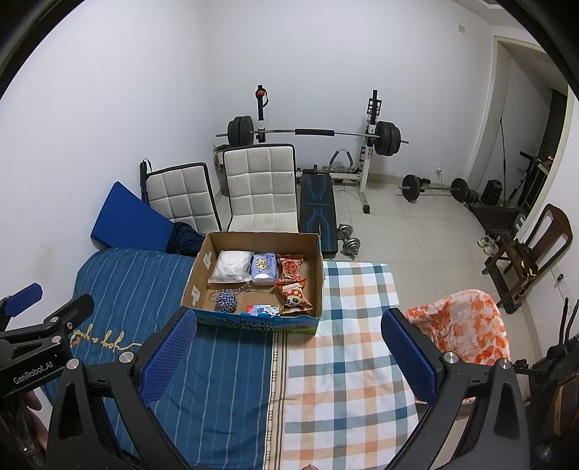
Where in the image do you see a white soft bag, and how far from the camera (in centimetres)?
x=231, y=271, 60 cm
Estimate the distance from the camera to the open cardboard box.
Approximately 57 cm
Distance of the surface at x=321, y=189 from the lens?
Approximately 188 cm
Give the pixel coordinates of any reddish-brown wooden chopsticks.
Reddish-brown wooden chopsticks not visible
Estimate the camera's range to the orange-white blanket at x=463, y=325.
Approximately 48 cm
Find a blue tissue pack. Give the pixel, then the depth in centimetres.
x=263, y=271, 62 cm
